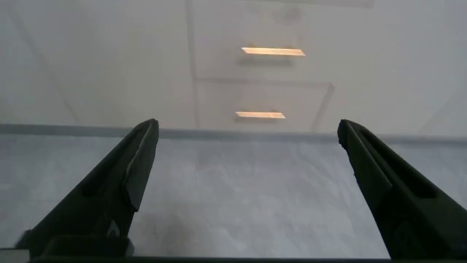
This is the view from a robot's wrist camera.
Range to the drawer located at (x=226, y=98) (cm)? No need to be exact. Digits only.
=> 70
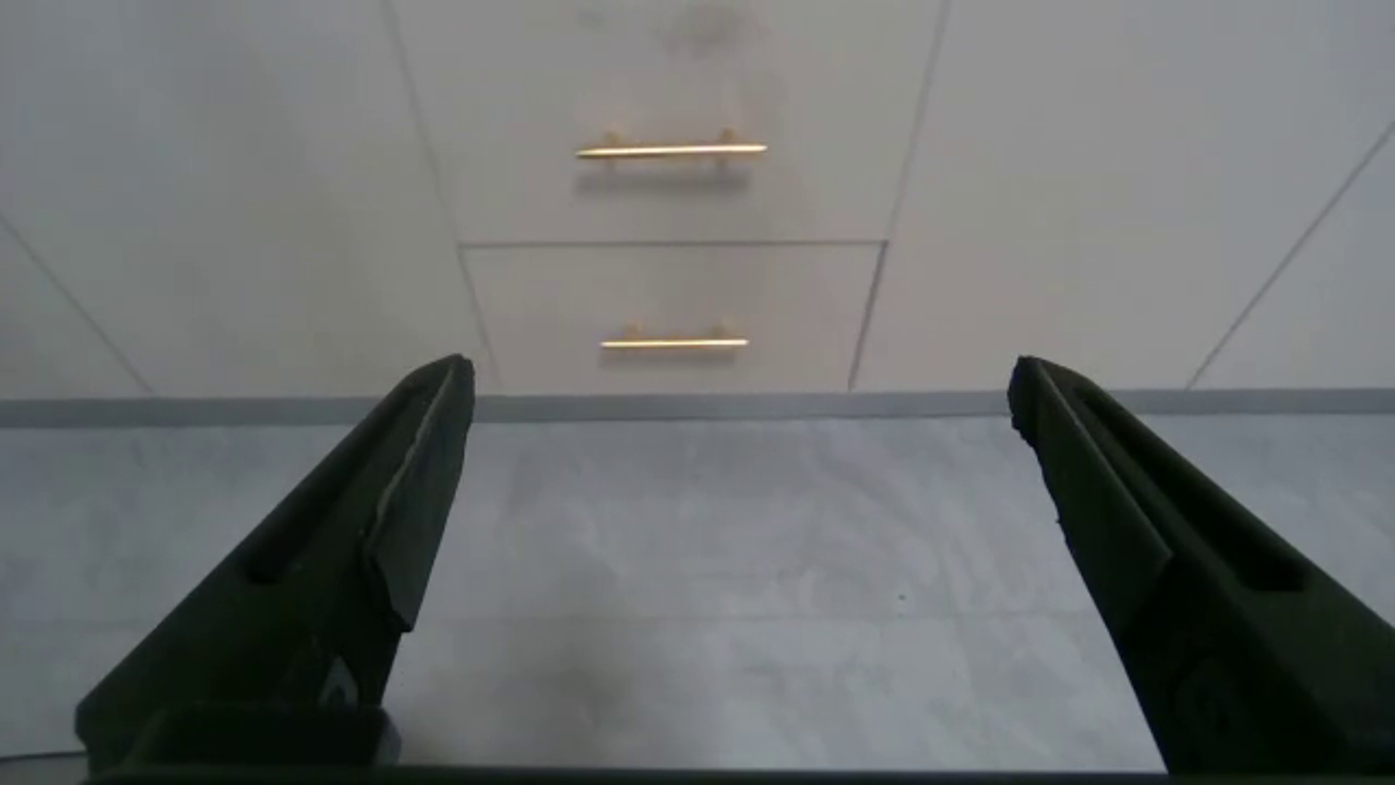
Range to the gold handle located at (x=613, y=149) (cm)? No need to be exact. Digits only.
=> 54
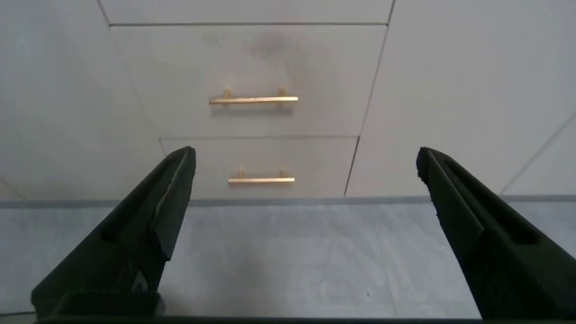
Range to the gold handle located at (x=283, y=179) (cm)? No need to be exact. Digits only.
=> 61
